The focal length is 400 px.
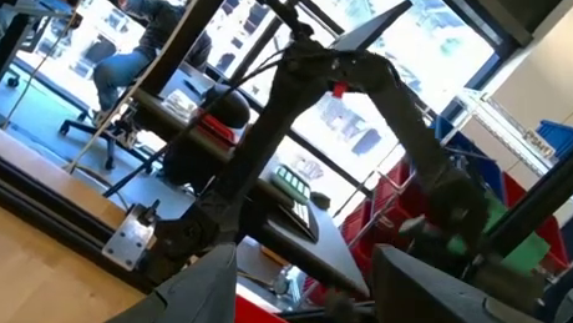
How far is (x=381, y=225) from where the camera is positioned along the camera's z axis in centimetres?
221.3

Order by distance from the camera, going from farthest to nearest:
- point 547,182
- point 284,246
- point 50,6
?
point 50,6 → point 284,246 → point 547,182

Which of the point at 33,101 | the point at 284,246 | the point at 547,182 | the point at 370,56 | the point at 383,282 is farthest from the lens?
the point at 33,101

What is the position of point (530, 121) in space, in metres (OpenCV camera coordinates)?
(1.768, -0.285, 3.074)

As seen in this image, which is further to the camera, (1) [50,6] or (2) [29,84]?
(2) [29,84]

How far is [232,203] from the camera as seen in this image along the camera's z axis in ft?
1.796

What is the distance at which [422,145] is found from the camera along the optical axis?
0.463m

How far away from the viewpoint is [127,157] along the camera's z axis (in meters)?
2.836

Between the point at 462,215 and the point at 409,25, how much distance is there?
3102 mm

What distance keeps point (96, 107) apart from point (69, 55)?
42.5cm

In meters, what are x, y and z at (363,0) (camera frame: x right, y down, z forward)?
(0.582, -1.231, 3.229)

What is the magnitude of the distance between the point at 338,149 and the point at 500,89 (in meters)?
1.222

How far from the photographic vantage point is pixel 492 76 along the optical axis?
320.4cm

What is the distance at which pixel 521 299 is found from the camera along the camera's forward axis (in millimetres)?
427

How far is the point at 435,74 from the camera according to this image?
10.867ft

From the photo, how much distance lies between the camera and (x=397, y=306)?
3.42 inches

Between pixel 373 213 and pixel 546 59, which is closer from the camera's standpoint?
pixel 373 213

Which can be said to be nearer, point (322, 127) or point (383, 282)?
point (383, 282)

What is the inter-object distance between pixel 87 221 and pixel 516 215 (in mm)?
611

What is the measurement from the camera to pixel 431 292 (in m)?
0.073

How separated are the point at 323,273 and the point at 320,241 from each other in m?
0.137

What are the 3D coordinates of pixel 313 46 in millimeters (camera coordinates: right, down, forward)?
(32, -140, 511)

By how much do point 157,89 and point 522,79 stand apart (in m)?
2.933
